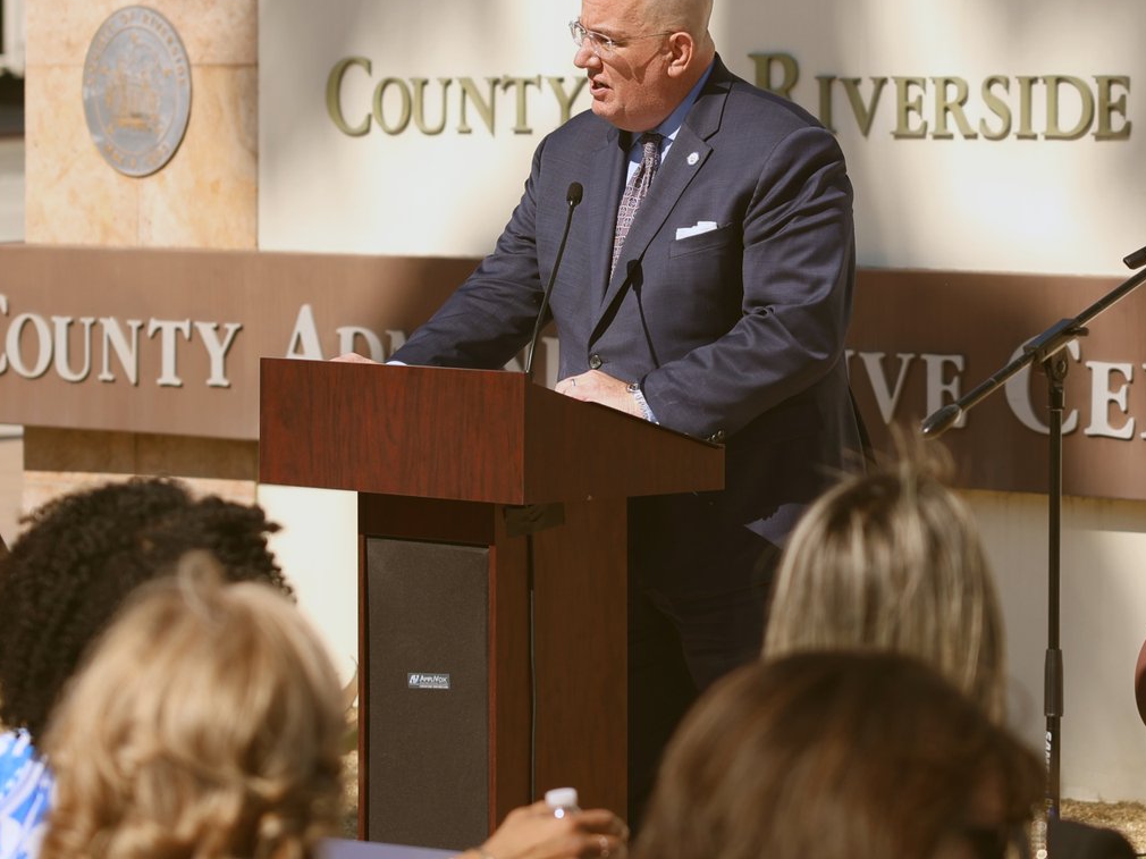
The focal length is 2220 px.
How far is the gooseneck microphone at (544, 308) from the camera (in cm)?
402.0
